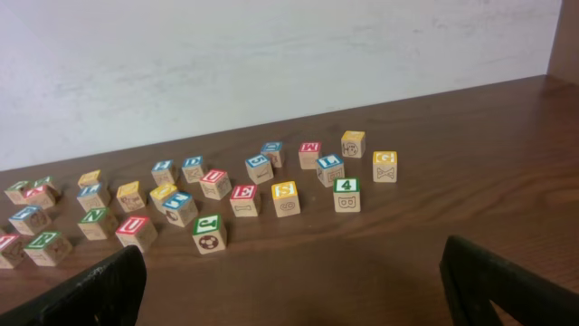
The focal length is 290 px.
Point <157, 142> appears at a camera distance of 63.4 centimeters.
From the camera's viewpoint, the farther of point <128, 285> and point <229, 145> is point <229, 145>.
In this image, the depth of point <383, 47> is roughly 55.5 centimeters.
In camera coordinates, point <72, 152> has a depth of 63.7 centimeters.
